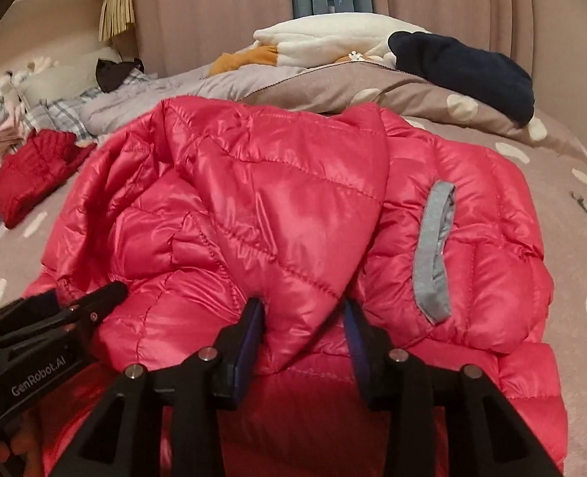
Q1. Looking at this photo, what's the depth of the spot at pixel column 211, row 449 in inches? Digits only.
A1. 1.6

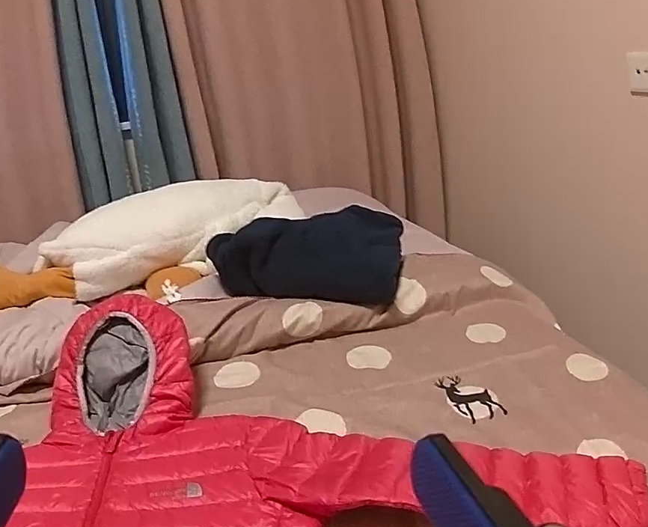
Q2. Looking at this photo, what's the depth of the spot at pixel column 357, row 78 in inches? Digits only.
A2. 59.5

